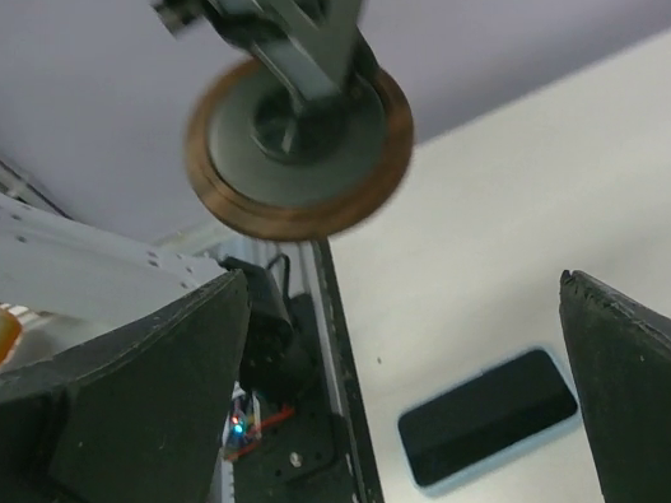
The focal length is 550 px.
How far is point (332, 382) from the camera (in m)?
0.54
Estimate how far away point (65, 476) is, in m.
0.07
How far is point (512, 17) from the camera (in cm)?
68.7
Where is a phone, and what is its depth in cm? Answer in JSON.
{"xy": [465, 431], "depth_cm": 45.2}
